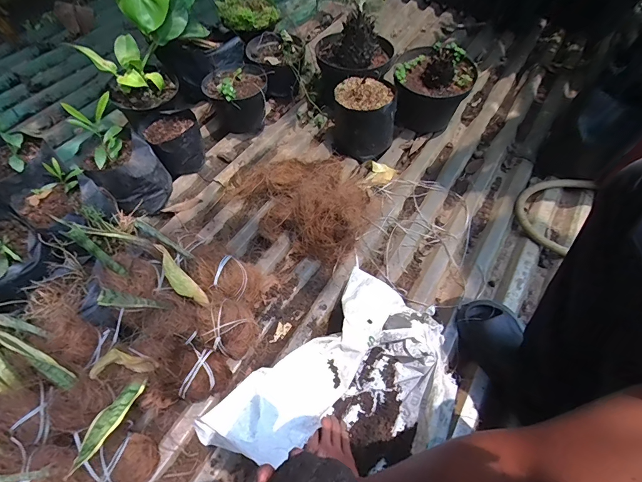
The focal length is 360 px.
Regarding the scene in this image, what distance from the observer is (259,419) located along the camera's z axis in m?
0.504

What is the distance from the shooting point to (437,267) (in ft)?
2.649

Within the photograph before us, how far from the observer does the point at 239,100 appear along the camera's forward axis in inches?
37.15

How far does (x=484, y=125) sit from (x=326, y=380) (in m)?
0.910

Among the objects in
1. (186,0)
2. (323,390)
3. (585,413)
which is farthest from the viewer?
(186,0)

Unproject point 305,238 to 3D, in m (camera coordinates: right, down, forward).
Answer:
(-0.033, -0.006, 0.737)

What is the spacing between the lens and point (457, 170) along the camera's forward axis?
964 mm

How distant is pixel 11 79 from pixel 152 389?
3.682 ft

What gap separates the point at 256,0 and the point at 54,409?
1.118m

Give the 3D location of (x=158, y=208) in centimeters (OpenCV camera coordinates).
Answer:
(-38.1, -7.7, 84.2)

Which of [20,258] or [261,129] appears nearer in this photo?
[20,258]

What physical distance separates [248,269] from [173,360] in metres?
0.222

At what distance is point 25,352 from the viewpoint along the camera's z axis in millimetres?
491

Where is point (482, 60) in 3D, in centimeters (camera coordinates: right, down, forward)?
(62.1, -69.3, 137.6)

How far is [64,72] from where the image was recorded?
1.147 metres

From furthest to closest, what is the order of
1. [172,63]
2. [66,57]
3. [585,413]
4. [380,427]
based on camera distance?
[66,57] > [172,63] > [380,427] > [585,413]

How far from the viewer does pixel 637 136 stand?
0.801 metres

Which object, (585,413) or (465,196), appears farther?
(465,196)

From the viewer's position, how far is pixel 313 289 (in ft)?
2.588

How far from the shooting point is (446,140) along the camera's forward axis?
40.97 inches

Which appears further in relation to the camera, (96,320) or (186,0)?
(186,0)

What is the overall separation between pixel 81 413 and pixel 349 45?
0.982 metres

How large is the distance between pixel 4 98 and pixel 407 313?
1290 mm
